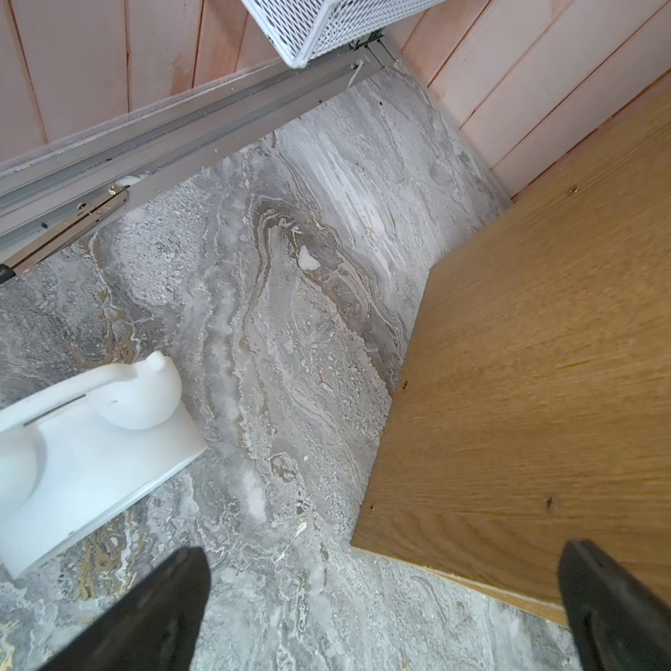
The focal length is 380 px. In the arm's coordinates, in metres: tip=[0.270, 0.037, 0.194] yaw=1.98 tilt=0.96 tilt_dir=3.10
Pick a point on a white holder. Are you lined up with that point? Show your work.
White holder: pixel (41, 471)
Spot straight below the gripper: (237, 520)
Offset right in the image ≈ -0.089 m
Offset up in the image ≈ 0.022 m
Image right, in the arm's axes = (cos(yaw), sin(yaw)) = (cos(1.98), sin(1.98)) = (-0.398, 0.917)
Image up, in the arm's axes = (-sin(yaw), cos(yaw)) = (-0.917, -0.398)
Move = offset right × image right + offset up × image up = -0.089 × (-0.398, 0.917) + 0.022 × (-0.917, -0.398) = (0.015, -0.090) m
Target = tip + move = (0.270, 0.037) + (0.015, -0.090) = (0.285, -0.053) m
Distance to move = √(0.015² + (-0.090)²) = 0.091 m
Lined up (within 0.02 m)? 0.091 ≥ 0.02, so no
